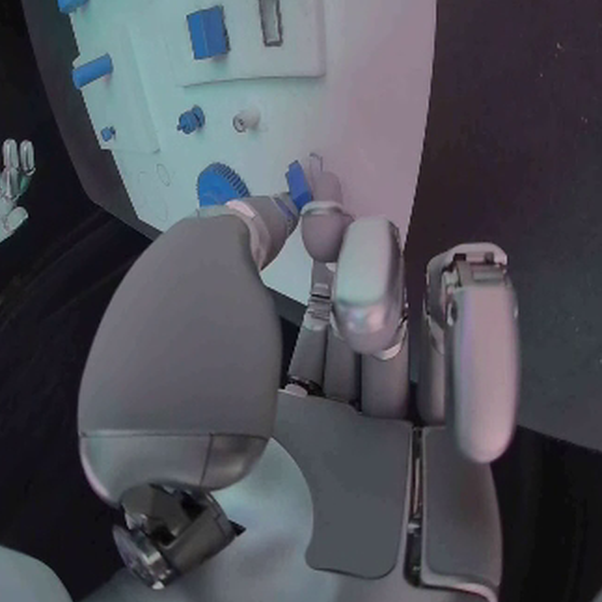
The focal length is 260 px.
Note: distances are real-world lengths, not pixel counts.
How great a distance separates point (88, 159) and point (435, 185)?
58.3 cm

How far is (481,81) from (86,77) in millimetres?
276

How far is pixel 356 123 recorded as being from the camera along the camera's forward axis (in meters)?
0.115

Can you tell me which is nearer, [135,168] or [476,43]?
[476,43]

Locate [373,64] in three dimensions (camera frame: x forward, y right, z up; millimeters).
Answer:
(91, 35, 83)

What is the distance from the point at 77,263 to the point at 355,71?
976 millimetres

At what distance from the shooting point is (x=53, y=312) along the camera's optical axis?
0.555 metres

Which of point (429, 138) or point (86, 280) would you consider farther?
point (86, 280)

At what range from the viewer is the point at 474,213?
0.114m

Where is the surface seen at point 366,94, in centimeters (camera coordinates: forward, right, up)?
(10.2, 3.3, 7.7)

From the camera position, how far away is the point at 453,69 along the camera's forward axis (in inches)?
3.04

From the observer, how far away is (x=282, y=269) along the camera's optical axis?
0.804ft

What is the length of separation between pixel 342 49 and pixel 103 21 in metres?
0.237

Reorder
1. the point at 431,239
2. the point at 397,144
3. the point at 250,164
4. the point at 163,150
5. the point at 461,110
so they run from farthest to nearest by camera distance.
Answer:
the point at 163,150, the point at 250,164, the point at 431,239, the point at 397,144, the point at 461,110

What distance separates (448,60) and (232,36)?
0.361 feet

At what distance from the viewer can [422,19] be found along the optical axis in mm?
70

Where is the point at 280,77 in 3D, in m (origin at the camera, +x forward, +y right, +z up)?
(0.115, -0.010, 0.097)

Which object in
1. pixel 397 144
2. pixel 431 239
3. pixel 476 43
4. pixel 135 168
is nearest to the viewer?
pixel 476 43

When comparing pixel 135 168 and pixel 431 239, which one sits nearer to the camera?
pixel 431 239

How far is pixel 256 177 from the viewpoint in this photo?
0.590ft

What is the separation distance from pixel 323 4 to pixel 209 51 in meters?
0.062

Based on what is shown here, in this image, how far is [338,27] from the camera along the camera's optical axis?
8.6cm

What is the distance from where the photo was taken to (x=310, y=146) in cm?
13.8
